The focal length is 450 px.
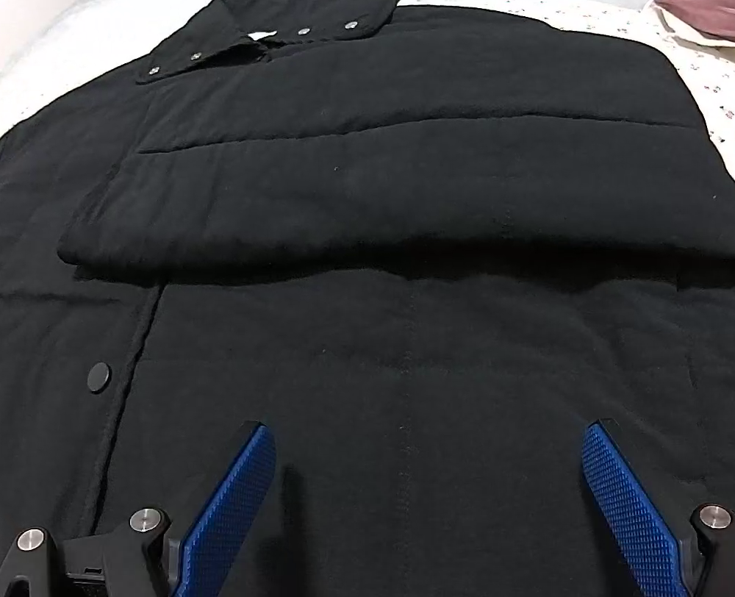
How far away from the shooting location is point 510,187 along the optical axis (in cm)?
16.9

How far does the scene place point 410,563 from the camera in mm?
113

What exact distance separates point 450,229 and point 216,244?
97mm

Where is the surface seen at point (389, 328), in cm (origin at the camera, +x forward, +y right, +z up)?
(15.9, 0.8, -1.1)

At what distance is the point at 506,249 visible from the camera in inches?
6.61

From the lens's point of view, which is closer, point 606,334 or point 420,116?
point 606,334

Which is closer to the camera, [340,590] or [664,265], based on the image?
[340,590]

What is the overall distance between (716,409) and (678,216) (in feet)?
0.270

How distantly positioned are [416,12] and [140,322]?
0.335m

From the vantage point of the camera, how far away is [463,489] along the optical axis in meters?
0.123

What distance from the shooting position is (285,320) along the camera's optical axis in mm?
167

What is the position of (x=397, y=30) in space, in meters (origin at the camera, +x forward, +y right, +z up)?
(0.316, 0.017, 0.217)

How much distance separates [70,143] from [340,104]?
0.266m

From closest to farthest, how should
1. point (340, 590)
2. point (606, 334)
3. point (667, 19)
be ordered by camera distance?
point (340, 590), point (606, 334), point (667, 19)

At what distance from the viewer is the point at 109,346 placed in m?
0.175

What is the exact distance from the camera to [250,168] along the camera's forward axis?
19.6 centimetres

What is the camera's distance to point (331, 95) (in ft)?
0.765
